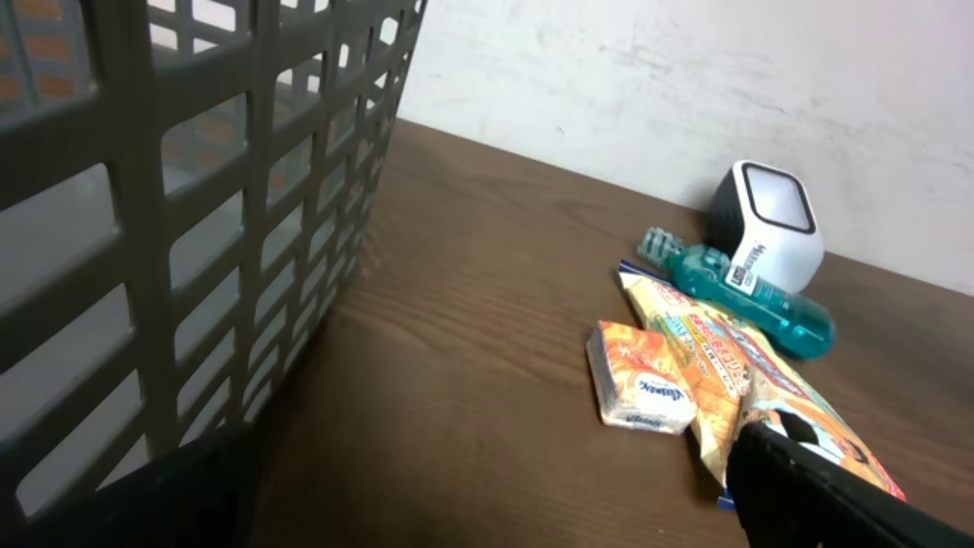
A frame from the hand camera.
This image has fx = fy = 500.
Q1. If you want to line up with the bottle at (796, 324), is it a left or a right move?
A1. Right.

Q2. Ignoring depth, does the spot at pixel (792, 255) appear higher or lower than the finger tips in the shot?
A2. Higher.

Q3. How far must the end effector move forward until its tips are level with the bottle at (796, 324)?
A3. 277 mm.

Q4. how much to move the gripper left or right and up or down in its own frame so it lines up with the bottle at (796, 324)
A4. Right 253 mm; down 144 mm.

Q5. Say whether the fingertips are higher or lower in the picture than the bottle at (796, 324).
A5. Lower.

